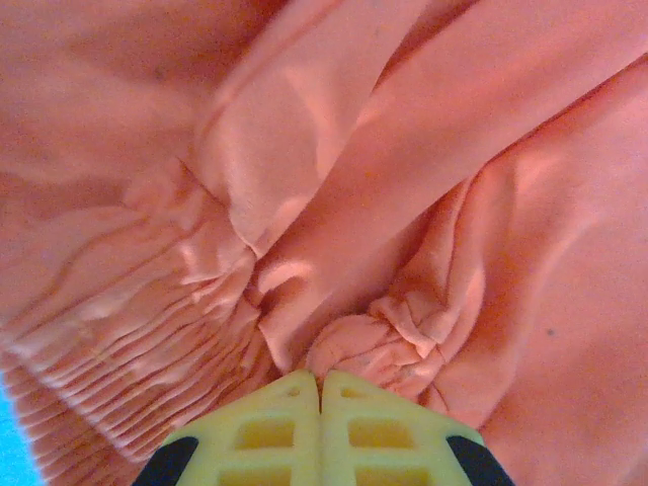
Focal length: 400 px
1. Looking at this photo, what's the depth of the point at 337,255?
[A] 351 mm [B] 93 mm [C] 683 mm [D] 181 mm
B
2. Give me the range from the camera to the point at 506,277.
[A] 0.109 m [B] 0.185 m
A
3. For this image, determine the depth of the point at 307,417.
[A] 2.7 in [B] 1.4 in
A
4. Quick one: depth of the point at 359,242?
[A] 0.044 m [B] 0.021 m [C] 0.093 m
C
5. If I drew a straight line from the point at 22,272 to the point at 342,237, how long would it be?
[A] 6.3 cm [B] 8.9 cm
A
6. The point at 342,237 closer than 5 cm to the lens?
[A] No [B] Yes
A
